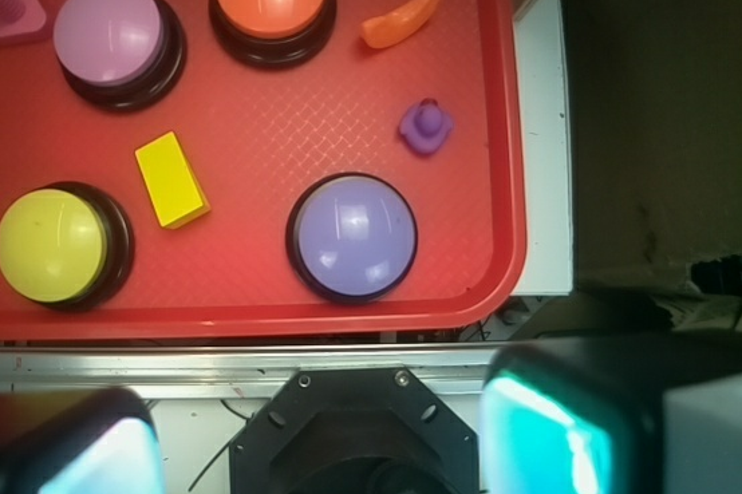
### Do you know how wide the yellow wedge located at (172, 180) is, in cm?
3.2

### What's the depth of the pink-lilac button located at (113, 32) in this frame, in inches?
10.5

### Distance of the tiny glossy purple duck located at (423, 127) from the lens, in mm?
283

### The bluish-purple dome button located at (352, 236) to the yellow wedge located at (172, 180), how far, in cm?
12.2

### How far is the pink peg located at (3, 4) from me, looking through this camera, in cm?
26.9

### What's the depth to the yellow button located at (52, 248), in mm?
257

